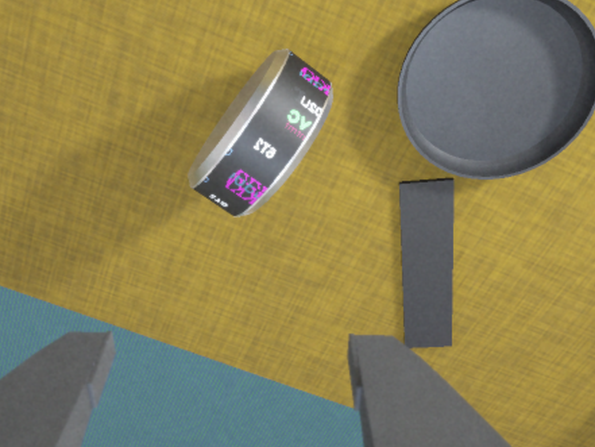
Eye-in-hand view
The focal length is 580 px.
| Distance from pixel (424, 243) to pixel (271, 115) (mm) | 160 millimeters |
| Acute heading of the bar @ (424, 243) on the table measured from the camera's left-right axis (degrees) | 84° |
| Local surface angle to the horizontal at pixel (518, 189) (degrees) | 0° |
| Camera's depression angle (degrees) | 59° |
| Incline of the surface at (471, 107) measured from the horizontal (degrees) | 0° |
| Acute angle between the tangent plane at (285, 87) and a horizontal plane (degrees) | 55° |
